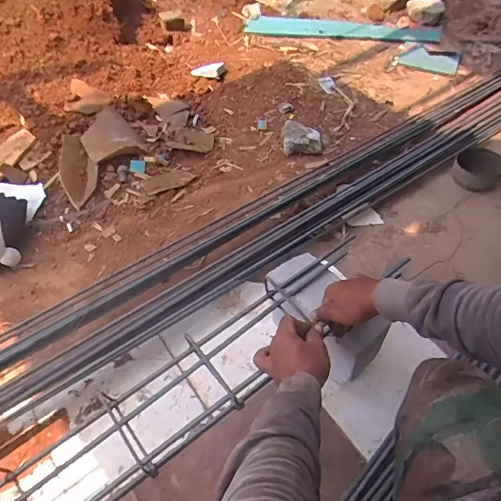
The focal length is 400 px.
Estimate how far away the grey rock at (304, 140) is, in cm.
135.9
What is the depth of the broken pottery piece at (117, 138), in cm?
132.5
